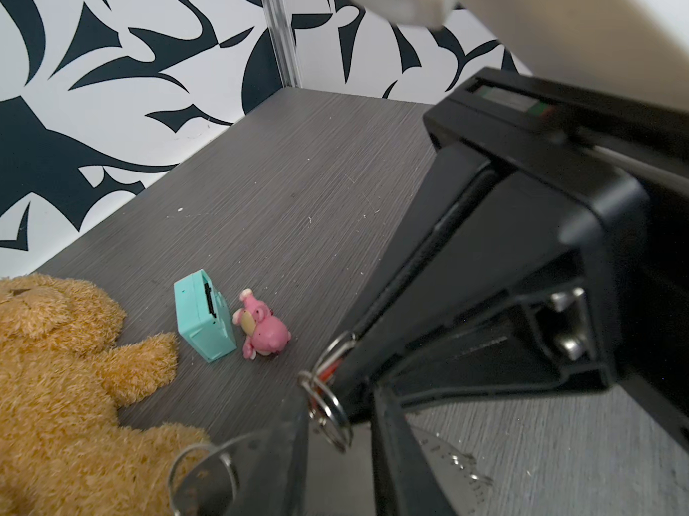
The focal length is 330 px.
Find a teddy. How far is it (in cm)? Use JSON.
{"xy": [3, 445], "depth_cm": 21.5}
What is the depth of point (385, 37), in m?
0.654
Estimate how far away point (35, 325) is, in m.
0.275
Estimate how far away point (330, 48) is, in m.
0.735
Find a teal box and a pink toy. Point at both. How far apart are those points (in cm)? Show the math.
Teal box: at (202, 312), depth: about 29.3 cm
Pink toy: at (269, 335), depth: about 30.2 cm
Difference in the image plane: about 6.1 cm
Depth difference = 30.2 - 29.3 = 0.9 cm
Straight-line distance = sqrt(difference in the image plane^2 + depth difference^2) = sqrt(6.1^2 + 0.9^2) = 6.2 cm
